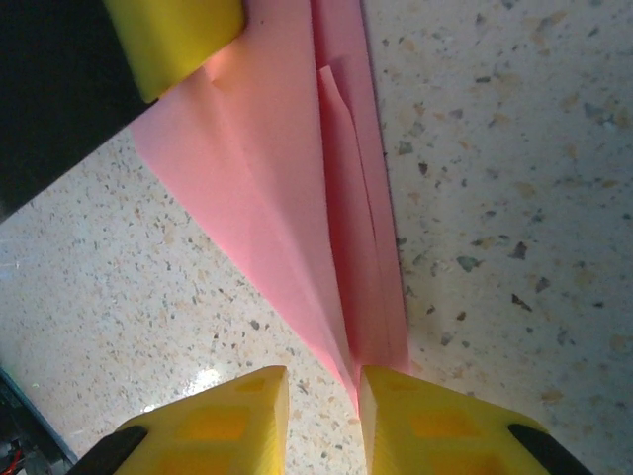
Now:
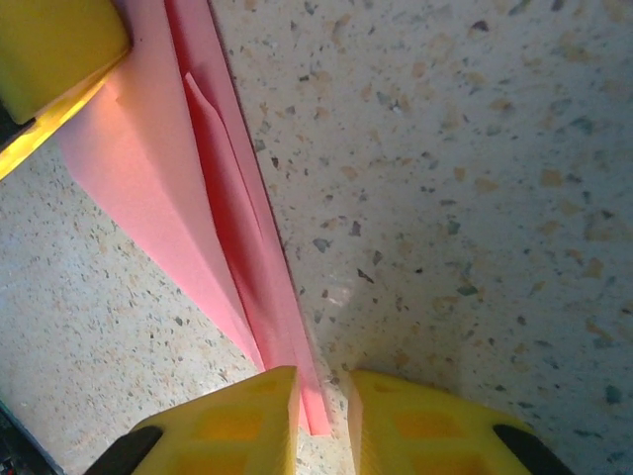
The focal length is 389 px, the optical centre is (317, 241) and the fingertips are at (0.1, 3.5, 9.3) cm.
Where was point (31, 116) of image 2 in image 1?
[158, 95]
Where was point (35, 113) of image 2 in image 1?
[162, 92]
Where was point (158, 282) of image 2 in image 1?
[235, 282]
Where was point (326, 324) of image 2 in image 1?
[456, 348]
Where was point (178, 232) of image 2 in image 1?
[267, 231]
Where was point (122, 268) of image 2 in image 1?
[190, 262]
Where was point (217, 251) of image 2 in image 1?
[325, 258]
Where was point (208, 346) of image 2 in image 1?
[288, 355]
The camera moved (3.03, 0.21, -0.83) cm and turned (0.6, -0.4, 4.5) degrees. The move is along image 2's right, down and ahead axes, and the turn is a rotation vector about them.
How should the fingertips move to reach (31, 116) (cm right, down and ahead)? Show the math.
Same point in image 1: (158, 95)
Lens distortion: small
Corrected for the turn = (158, 95) rotated by (-0.6, 0.4, -4.5) degrees = (151, 113)
Disparity in x = 151 - 31 = 120 px
Pixels from centre = 151 - 317 = -166 px
Depth = (focal length * move right - pixels from centre * move ahead) / disparity = (389 * 3.03 - (-166) * (-0.83)) / 120 = (1178.67 - 137.78) / 120 = 1040.89 / 120 = 8.7 cm
Right of the camera = (x - centre x) * depth / focal length = (31 - 317) * 8.7 / 389 = -6.4 cm
Down from the camera = (y - centre y) * depth / focal length = (116 - 241) * 8.7 / 389 = -2.8 cm
Offset = (right, down, depth) - fingertips = (-6.4, -2.8, 8.7) - (0.1, 3.5, 9.3) = (-6.5, -6.3, -0.6) cm
Between the fingers? no
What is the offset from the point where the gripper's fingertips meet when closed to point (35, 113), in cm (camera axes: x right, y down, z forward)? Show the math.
Same point in image 1: (162, 92)
Lens distortion: small
Corrected for the turn = (162, 92) rotated by (-0.6, 0.4, -4.5) degrees = (155, 109)
Disparity in x = 155 - 35 = 120 px
Pixels from centre = 155 - 317 = -162 px
Depth = (focal length * move right - pixels from centre * move ahead) / disparity = (389 * 3.03 - (-162) * (-0.83)) / 120 = (1178.67 - 134.46) / 120 = 1044.21 / 120 = 8.7 cm
Right of the camera ≈ -6.5 cm
Down from the camera ≈ -2.9 cm
Offset = (right, down, depth) - fingertips = (-6.5, -2.9, 8.7) - (0.1, 3.5, 9.3) = (-6.6, -6.4, -0.6) cm
Between the fingers? no
